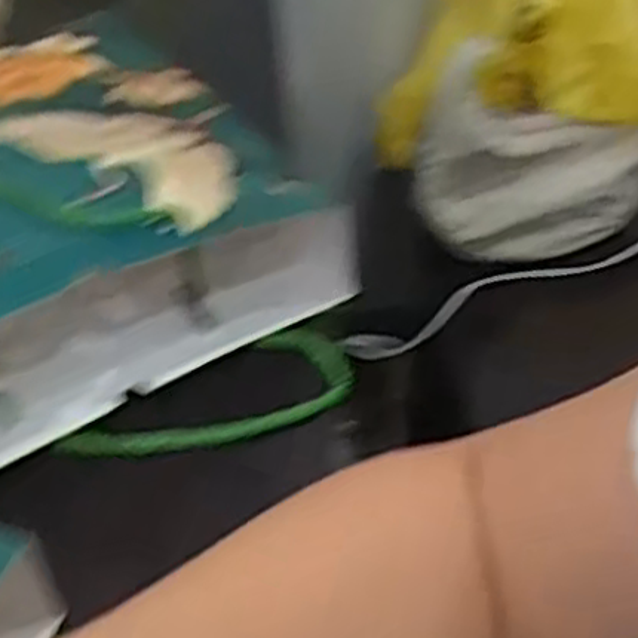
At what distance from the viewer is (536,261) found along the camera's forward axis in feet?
3.327

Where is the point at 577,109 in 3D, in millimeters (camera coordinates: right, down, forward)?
(246, -199, 967)

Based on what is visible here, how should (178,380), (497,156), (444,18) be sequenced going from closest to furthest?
(178,380) < (497,156) < (444,18)

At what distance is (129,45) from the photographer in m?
0.591

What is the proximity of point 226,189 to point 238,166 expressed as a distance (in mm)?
22

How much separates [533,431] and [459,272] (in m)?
0.691

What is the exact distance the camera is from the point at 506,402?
1.267m

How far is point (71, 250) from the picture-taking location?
398mm

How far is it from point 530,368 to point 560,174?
11.83 inches

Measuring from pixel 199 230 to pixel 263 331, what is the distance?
75mm

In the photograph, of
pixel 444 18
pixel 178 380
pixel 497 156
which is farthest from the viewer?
pixel 444 18

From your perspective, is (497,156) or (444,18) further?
(444,18)

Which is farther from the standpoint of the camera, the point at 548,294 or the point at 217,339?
the point at 548,294

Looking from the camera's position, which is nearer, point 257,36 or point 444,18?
point 257,36

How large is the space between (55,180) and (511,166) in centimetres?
59.4

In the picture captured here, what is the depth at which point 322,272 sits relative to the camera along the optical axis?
1.626 feet

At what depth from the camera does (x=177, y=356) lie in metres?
0.457

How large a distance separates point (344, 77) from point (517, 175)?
1.142ft

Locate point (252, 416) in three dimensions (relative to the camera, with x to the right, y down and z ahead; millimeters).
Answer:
(-29, 43, 430)

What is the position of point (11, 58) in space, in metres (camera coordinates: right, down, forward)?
(-0.168, -0.142, 0.537)

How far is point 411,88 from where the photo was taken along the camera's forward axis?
3.204 feet

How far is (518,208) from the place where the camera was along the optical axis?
97.0 cm

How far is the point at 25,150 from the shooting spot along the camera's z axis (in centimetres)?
46.4
